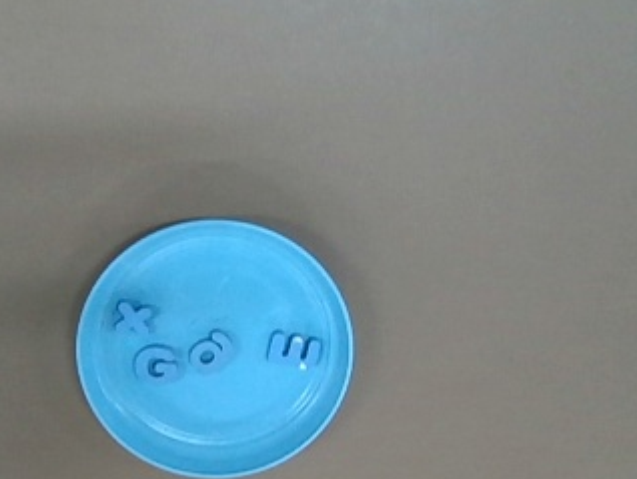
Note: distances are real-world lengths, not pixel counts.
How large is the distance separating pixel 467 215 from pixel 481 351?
10.6cm

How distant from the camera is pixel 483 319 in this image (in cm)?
58.7

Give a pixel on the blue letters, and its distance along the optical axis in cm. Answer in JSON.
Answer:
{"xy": [209, 353], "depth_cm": 56.4}

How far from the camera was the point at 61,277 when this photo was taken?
543 mm

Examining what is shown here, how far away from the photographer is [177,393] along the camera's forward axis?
22.37 inches

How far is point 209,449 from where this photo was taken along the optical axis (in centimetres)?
57.6

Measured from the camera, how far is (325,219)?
0.555 meters

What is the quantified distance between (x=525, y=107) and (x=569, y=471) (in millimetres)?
292

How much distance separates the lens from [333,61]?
530 millimetres

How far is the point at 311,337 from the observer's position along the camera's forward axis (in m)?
0.567

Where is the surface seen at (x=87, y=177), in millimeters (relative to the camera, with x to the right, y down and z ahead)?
(-161, -43, 529)

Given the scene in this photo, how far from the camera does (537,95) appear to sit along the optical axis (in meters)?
0.552

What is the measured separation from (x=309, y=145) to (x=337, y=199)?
0.043 meters

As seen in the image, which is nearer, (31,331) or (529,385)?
(31,331)

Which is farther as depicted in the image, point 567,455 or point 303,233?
point 567,455

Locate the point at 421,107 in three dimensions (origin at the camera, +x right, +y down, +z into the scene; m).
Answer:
(0.070, -0.090, 0.545)

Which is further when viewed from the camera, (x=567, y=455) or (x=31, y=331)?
(x=567, y=455)

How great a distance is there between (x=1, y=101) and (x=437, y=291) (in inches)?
13.18

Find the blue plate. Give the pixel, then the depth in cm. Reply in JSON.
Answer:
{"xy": [215, 439], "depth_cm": 57.8}
